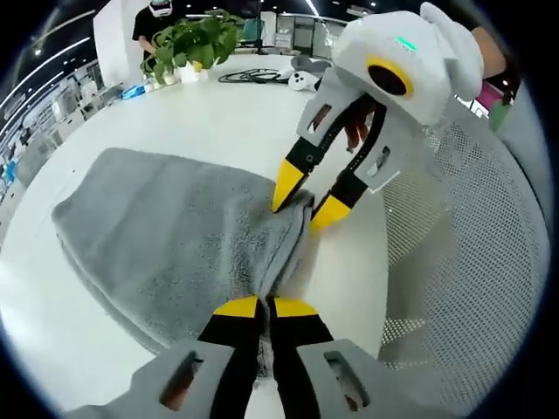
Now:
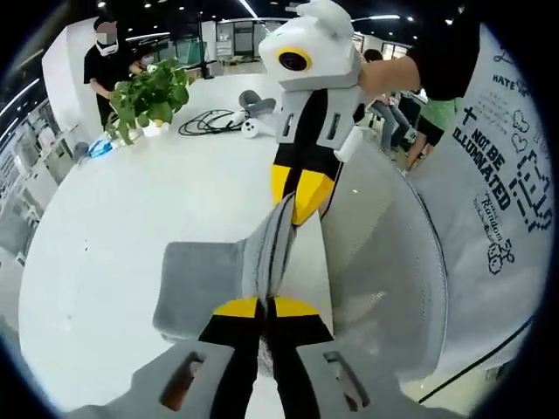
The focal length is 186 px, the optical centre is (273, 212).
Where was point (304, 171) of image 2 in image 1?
moved
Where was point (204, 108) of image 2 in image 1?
[251, 66]
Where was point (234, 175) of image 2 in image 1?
[269, 111]
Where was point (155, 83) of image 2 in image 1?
[201, 25]
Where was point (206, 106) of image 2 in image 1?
[254, 68]
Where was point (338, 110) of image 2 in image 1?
moved
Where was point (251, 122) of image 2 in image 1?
[300, 74]
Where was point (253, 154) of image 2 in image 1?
[298, 101]
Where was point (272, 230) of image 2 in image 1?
moved
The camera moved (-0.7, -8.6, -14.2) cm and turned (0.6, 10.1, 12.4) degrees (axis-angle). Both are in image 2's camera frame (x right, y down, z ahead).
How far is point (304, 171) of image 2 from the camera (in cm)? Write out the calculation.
Match in image 1: it moved, so can't triangulate
Depth by eye ≈ 14.9 cm
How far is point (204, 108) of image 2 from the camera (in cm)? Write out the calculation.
Match in image 1: (251, 66)
Lens distortion: too large to triangulate
Depth by eye ≈ 75.7 cm
